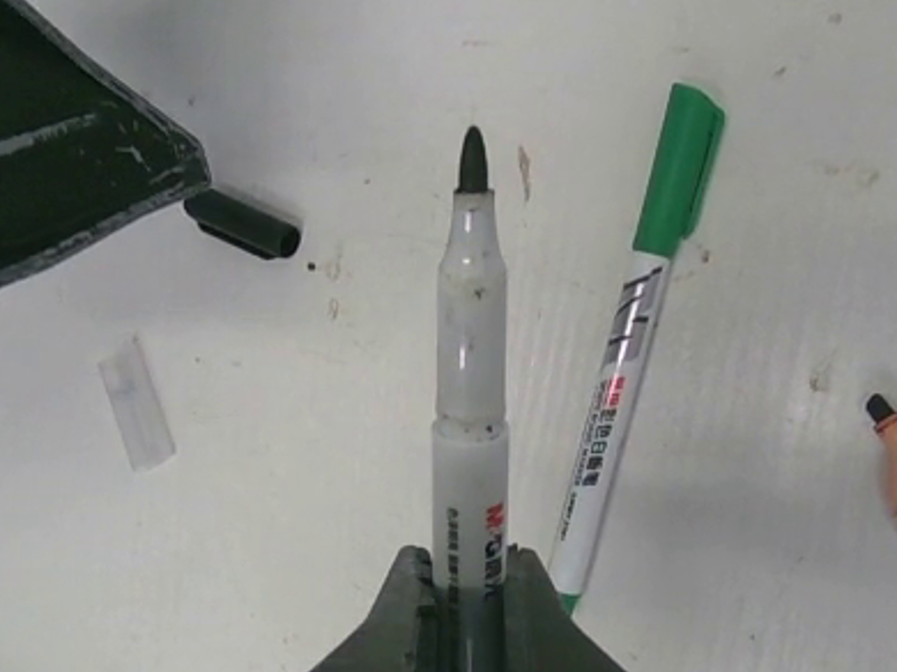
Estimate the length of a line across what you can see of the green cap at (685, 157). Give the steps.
Real span ≈ 4.0 cm
Opposite edges: (661, 254), (702, 94)
Apparent span = √((702 − 661)² + (254 − 94)²) = 165 px
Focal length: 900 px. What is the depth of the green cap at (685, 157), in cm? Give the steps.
Distance = focal length × real span / apparent span = 900 × 4.0 / 165 = 21.8 cm
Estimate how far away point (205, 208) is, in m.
0.286
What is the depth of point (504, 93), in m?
0.251
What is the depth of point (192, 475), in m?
0.308
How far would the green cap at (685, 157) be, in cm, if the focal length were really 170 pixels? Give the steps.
Distance = focal length × real span / apparent span = 170 × 4.0 / 165 = 4.1 cm
